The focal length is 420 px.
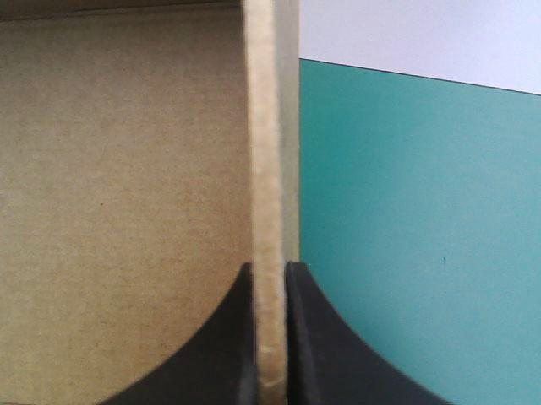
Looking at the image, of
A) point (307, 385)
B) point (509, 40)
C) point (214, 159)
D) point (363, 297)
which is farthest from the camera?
point (509, 40)

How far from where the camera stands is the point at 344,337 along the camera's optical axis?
81 mm

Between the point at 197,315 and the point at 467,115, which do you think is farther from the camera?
the point at 467,115

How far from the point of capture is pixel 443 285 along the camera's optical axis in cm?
40.0

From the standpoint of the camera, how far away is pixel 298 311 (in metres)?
0.090

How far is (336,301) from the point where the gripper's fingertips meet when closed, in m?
0.319

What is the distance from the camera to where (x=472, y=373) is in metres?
0.361

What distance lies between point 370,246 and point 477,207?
0.369 feet

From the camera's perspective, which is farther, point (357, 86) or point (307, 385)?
point (357, 86)

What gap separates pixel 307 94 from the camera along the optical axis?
1.833 ft

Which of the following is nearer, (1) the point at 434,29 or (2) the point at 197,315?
(2) the point at 197,315

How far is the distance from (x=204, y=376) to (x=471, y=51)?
0.554m

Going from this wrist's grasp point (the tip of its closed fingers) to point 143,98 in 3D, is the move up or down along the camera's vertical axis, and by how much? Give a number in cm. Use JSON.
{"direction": "up", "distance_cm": 6.7}

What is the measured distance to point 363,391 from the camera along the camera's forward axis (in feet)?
0.204

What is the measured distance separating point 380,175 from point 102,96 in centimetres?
35.7

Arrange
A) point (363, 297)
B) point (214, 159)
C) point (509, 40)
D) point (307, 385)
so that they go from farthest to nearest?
point (509, 40), point (363, 297), point (214, 159), point (307, 385)

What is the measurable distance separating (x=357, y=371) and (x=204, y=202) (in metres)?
0.115

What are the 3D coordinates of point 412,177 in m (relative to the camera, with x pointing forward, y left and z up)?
(0.461, -0.157, 0.006)

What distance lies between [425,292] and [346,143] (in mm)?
194

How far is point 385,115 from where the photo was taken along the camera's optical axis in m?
0.508

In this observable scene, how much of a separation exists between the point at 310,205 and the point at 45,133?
1.102 feet

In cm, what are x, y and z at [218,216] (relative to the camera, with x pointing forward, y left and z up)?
(17.3, 2.1, -1.4)

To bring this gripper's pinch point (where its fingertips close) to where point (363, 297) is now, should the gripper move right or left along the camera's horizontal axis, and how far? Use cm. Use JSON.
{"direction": "right", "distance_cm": 9.1}

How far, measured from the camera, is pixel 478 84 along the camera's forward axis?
1.615 ft

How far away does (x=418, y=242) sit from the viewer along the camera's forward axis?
0.426m

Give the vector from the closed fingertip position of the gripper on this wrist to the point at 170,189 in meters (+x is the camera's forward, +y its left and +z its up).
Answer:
(0.053, 0.043, 0.029)

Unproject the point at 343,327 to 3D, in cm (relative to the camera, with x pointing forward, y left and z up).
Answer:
(8.5, -1.5, -2.9)
